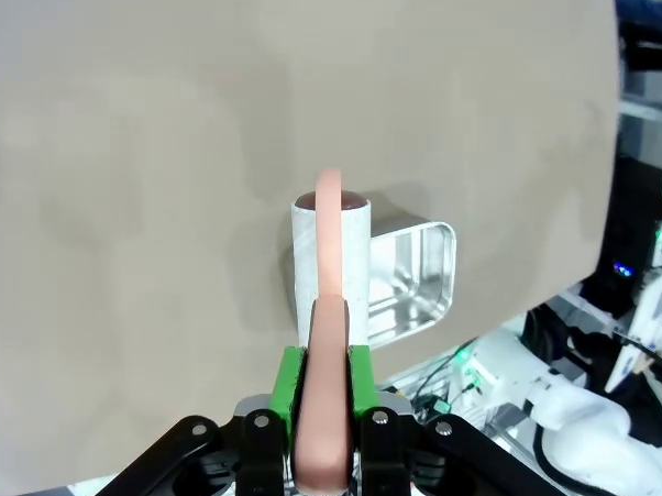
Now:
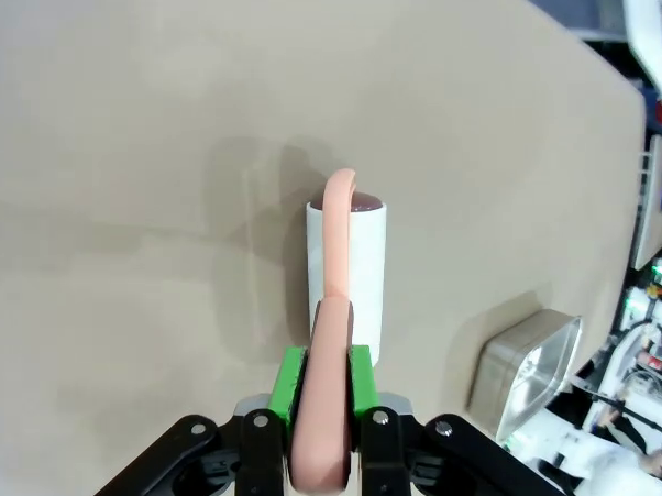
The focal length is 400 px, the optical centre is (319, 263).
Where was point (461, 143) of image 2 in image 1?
[172, 51]
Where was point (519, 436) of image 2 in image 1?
[486, 374]
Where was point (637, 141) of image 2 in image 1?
[595, 28]
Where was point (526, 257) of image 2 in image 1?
[338, 154]
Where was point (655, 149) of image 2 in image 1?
out of view
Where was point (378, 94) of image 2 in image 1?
[63, 43]
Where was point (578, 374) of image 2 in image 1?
[610, 314]
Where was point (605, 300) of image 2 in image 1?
[570, 219]
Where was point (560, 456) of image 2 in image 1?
[528, 404]
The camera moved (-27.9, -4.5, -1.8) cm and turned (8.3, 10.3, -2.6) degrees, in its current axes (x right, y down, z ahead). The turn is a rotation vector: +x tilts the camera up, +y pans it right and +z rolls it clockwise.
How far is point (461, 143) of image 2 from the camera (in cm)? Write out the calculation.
Same point in image 1: (172, 51)
Lens distortion: too large to triangulate
Depth by eye ≈ 29.8 cm
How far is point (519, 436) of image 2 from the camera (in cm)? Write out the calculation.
Same point in image 1: (486, 374)
Lens distortion: too large to triangulate
Depth by eye ≈ 82.8 cm
